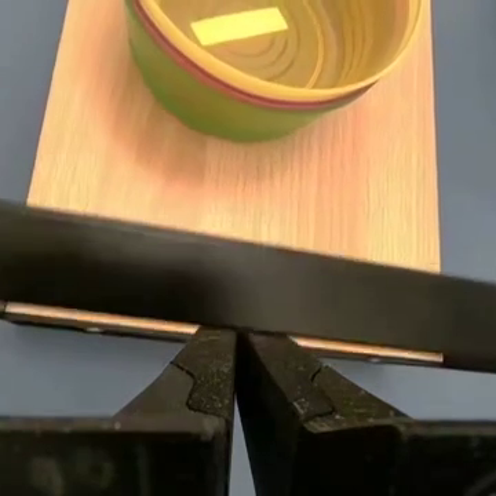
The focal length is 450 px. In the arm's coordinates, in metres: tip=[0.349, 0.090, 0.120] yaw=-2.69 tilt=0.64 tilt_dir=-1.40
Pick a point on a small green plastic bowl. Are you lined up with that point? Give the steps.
Small green plastic bowl: pixel (229, 115)
Spot straight below the gripper: (158, 353)
Gap right in the picture ~ 0.018 m
Gap up in the picture ~ 0.096 m
Picture right, in the arm's axes = (cos(yaw), sin(yaw)) = (cos(-2.69), sin(-2.69)) = (-0.900, -0.436)
Picture up, in the arm's axes = (-sin(yaw), cos(yaw)) = (0.436, -0.900)
Move = gap right * picture right + gap up * picture up = 0.018 * (-0.900, -0.436) + 0.096 * (0.436, -0.900) = (0.026, -0.094) m
Goal = tip + move = (0.349, 0.090) + (0.026, -0.094) = (0.375, -0.004) m
Distance to move = sqrt(0.026**2 + (-0.094)**2) = 0.098 m
Lined up (within 0.02 m)? 0.098 >= 0.02, so no
